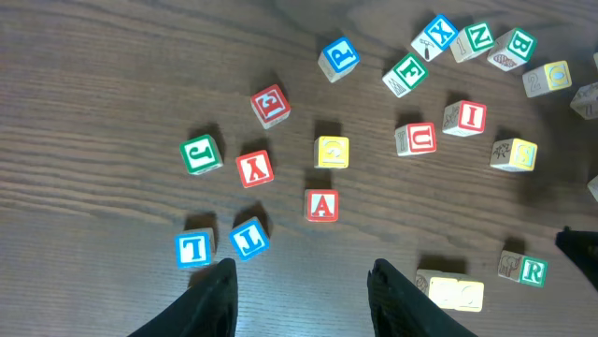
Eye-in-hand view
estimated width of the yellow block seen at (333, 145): 3.0 centimeters
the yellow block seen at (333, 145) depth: 30.1 centimeters
